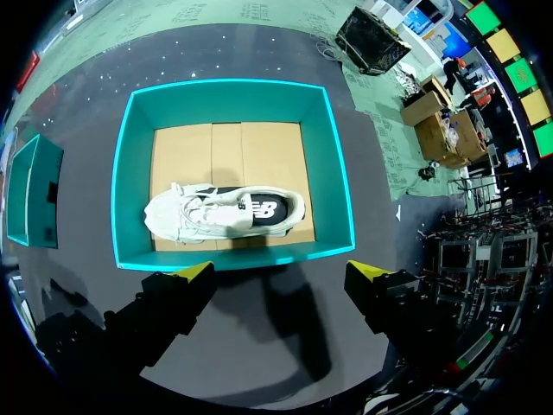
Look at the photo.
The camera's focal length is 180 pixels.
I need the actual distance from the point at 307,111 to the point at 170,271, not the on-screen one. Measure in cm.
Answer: 40.0 cm
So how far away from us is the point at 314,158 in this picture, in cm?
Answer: 37.0 cm
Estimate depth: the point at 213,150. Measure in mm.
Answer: 365 mm
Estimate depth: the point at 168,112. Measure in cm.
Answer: 29.5 cm
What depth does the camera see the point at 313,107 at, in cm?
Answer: 35.0 cm
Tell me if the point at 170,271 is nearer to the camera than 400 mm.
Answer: yes
